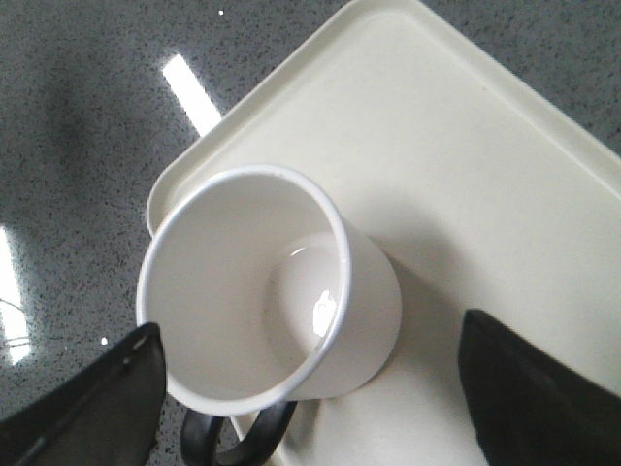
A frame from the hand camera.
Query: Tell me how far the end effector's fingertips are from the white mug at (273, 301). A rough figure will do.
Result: 6 in
